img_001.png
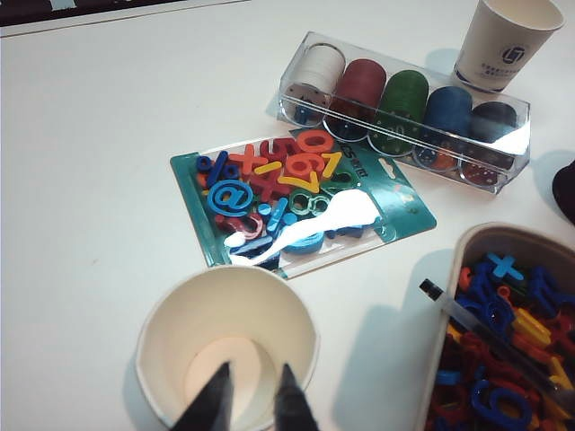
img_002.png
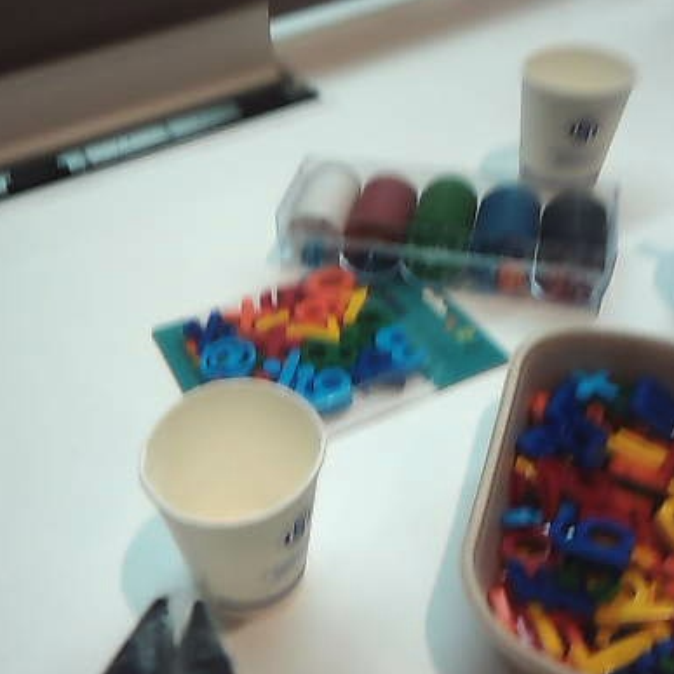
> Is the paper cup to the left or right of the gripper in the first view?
left
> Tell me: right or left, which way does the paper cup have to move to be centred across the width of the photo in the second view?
right
